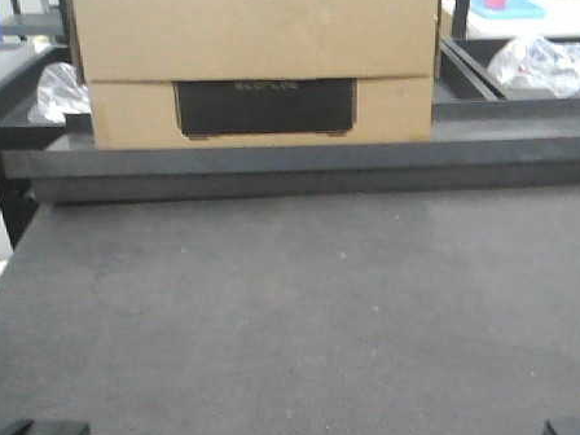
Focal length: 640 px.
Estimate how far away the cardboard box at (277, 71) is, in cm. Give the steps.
Physical size ≈ 45.1 cm
Opposite edges: (80, 71), (433, 71)
Apparent size = 433 - 80 = 353 px
Depth = focal length · physical size / apparent size = 640 · 45.1 / 353 = 81.8 cm
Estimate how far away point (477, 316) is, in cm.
66.9
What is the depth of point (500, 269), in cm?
74.4
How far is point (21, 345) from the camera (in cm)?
63.6
